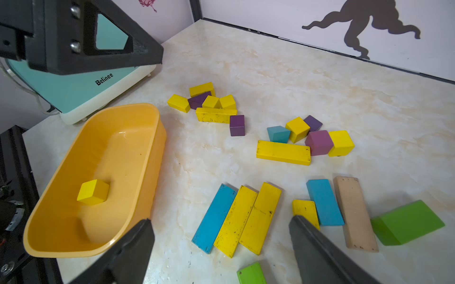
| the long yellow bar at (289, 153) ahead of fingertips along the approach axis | 176 millimeters |
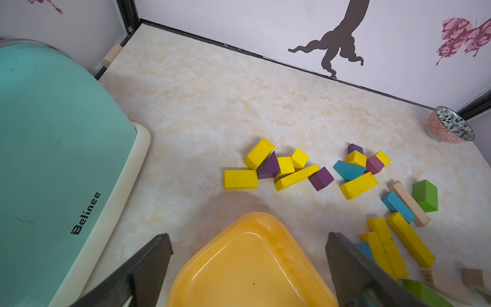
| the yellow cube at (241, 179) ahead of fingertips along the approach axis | 185 millimeters |
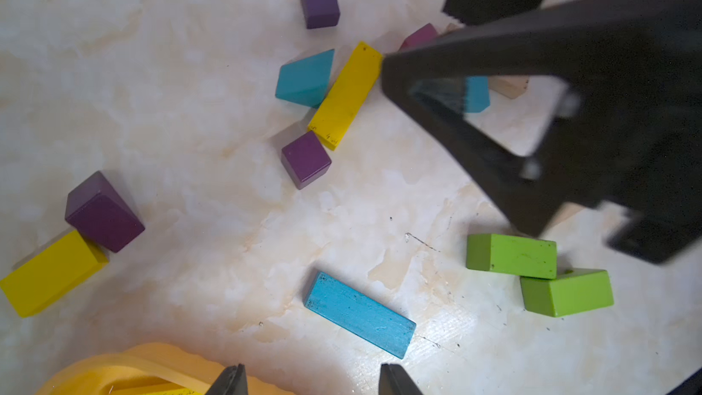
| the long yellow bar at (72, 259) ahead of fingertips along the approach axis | 110 millimeters |
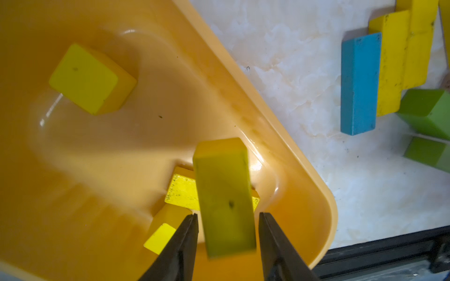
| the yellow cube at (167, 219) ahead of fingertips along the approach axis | 29 millimeters |
